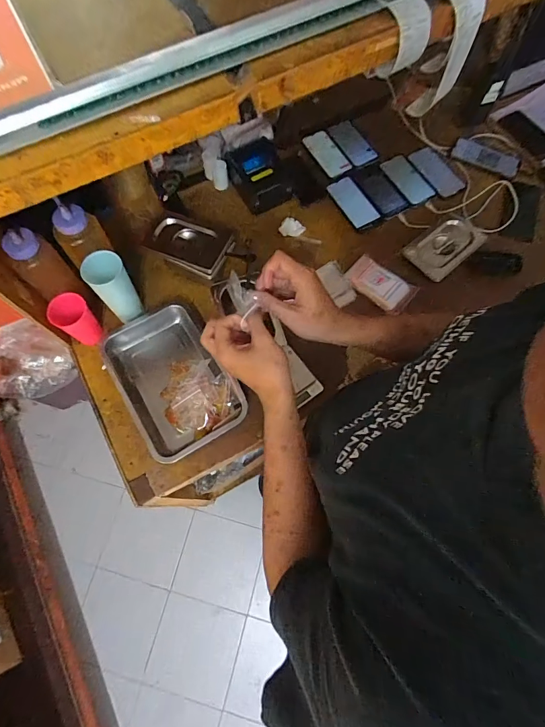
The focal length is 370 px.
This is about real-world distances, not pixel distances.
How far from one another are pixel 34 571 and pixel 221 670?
78.8cm

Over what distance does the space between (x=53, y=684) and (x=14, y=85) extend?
5.168ft

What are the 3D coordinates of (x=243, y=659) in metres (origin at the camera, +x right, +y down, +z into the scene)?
(-0.104, 1.058, 1.275)

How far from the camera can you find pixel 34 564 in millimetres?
1255

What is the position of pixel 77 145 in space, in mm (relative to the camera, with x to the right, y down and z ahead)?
(-259, -287, 506)

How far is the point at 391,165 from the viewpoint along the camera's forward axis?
38.77 inches

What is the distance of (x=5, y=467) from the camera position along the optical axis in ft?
4.451

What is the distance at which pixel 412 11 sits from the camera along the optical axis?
23.37 inches

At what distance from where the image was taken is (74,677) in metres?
1.185

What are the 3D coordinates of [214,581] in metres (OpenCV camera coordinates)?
(-0.223, 0.848, 1.400)

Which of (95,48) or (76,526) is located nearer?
(95,48)

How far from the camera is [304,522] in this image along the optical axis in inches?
15.95

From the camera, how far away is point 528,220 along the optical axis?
0.926 m

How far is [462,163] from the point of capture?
98.0cm

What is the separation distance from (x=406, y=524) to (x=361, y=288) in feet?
2.310

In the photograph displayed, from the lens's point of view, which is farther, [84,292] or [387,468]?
[84,292]

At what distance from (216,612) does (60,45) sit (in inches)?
65.43

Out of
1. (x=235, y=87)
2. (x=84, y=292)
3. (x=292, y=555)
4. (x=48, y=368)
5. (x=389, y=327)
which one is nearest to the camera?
(x=292, y=555)

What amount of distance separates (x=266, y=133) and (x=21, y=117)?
0.624m

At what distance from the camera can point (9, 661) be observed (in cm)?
105.7

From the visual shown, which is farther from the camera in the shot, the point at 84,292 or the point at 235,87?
the point at 84,292

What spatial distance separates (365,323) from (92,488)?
1482 mm

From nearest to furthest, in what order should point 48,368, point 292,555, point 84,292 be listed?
point 292,555
point 84,292
point 48,368
